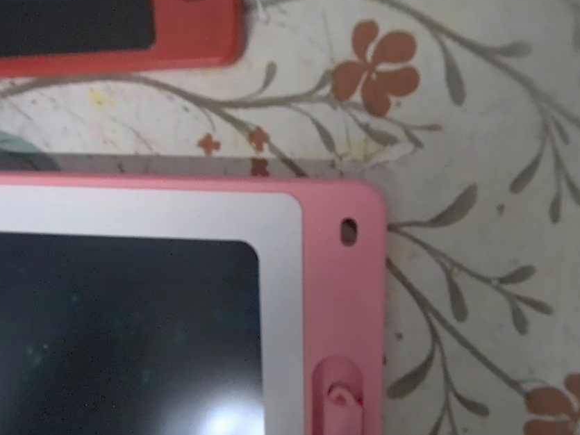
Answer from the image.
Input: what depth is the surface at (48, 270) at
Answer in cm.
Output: 10.2
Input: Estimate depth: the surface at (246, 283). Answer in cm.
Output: 9.3
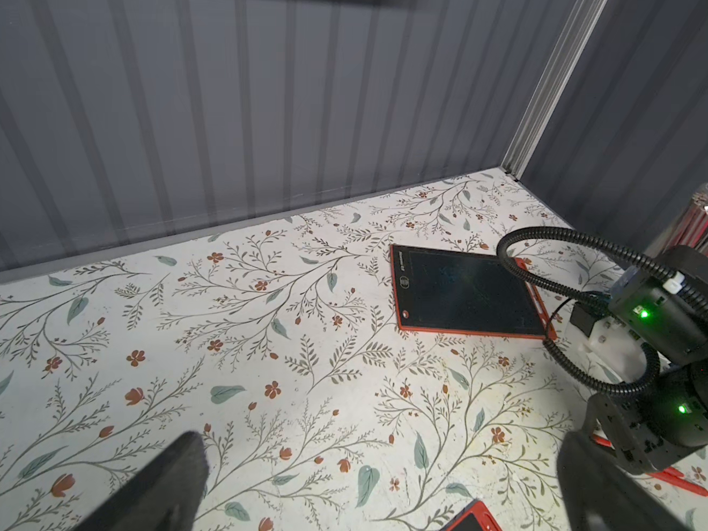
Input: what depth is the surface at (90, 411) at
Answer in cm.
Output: 35.4
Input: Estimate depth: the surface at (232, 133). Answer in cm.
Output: 47.4
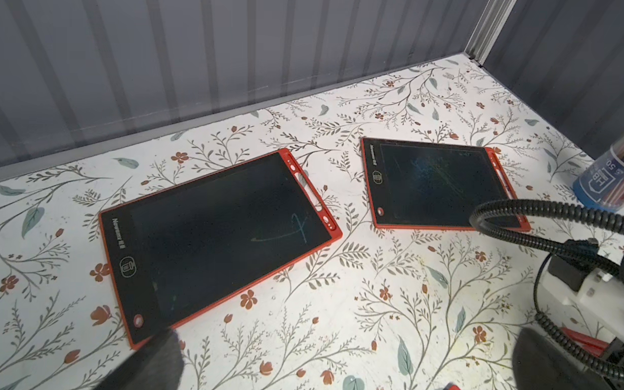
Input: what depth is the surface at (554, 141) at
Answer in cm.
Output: 56.0
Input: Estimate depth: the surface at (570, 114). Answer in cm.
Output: 61.3
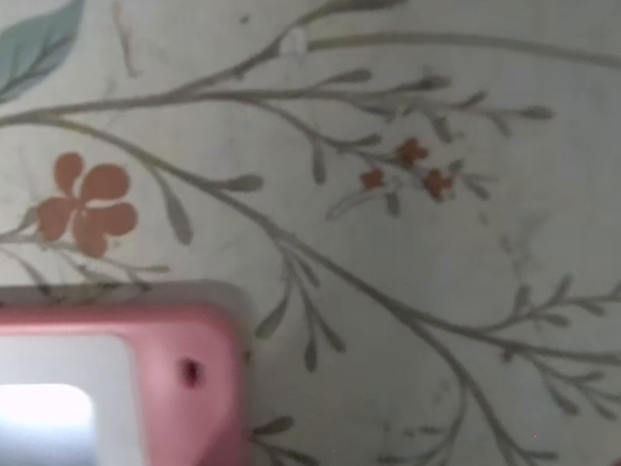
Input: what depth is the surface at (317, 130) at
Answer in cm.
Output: 8.1
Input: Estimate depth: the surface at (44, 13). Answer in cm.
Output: 7.5
